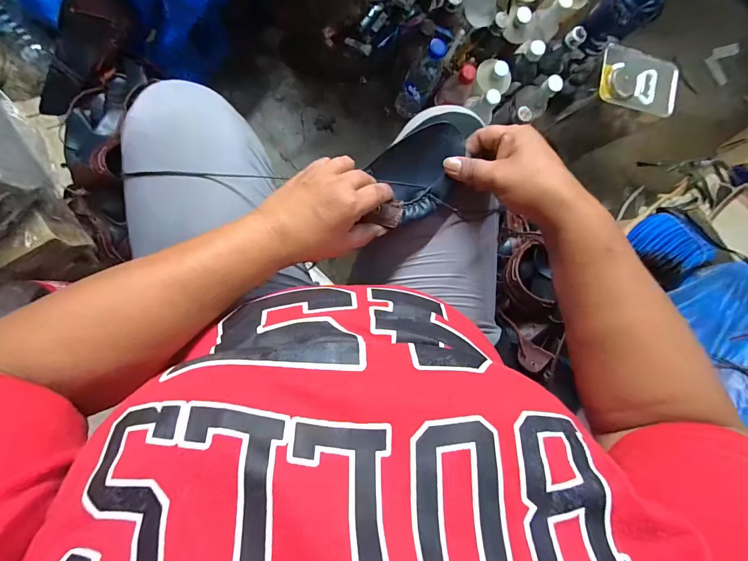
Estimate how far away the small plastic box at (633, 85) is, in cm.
66.6
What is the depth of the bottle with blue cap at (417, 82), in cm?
73.0
